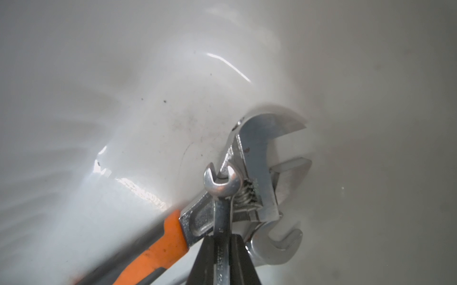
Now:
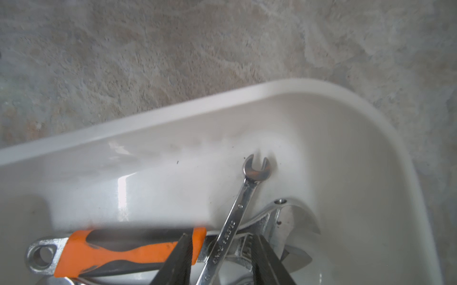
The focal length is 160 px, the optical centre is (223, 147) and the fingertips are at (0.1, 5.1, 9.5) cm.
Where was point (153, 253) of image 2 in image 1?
[138, 270]
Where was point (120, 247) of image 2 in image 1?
[105, 284]
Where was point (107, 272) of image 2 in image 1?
out of view
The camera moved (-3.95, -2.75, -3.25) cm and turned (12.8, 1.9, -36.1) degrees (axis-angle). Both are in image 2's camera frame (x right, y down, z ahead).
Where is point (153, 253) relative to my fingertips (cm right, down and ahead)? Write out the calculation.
Same point in image 1: (138, 270)
Lens distortion: small
With the camera's turn undone = (138, 270) rotated by (-12.8, -1.9, 36.1) degrees = (35, 241)
Disparity in x = 35 - 153 = -118 px
Pixels from centre = 35 - 223 = -188 px
Depth = (focal length × move right - pixels from centre × move ahead) / disparity = (160 × (-3.95) - (-188) × (-3.25)) / (-118) = (-632 - 611) / (-118) = -1243 / (-118) = 10.5 cm
Right of the camera ≈ -4.6 cm
Down from the camera ≈ 6.5 cm
Offset = (right, down, depth) - fingertips = (-4.6, 6.5, 10.5) - (0.1, 5.1, 9.5) = (-4.7, 1.4, 1.0) cm
Is that point where the fingertips would close? maybe
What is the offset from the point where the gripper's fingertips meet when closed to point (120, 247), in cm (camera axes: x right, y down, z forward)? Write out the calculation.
Same point in image 1: (105, 284)
Lens distortion: small
With the camera's turn undone = (105, 284) rotated by (-12.8, -1.9, 36.1) degrees = (-10, 232)
Disparity in x = -10 - 120 = -130 px
Pixels from centre = -10 - 223 = -233 px
Depth = (focal length × move right - pixels from centre × move ahead) / disparity = (160 × (-3.95) - (-233) × (-3.25)) / (-130) = (-632 - 757.25) / (-130) = -1389.25 / (-130) = 10.7 cm
Right of the camera ≈ -6.9 cm
Down from the camera ≈ 6.3 cm
Offset = (right, down, depth) - fingertips = (-6.9, 6.3, 10.7) - (0.1, 5.1, 9.5) = (-7.0, 1.2, 1.2) cm
Is that point where the fingertips would close? no
